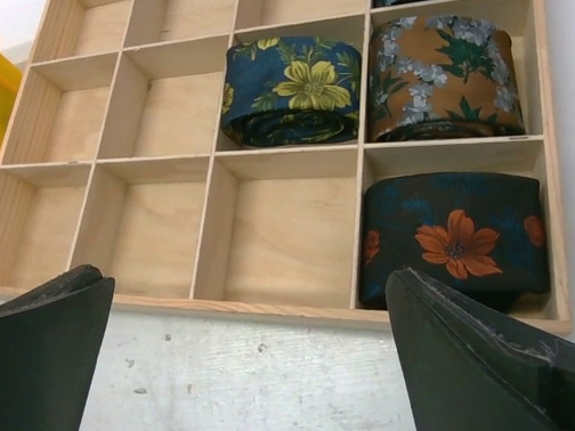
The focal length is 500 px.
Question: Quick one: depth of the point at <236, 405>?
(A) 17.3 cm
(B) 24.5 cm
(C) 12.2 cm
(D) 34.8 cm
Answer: D

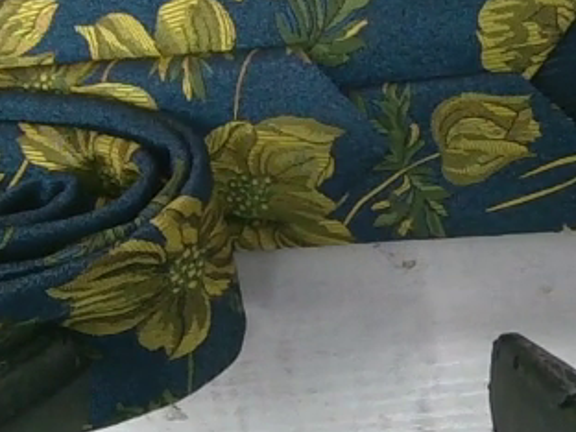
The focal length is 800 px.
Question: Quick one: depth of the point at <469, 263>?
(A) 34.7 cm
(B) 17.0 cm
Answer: B

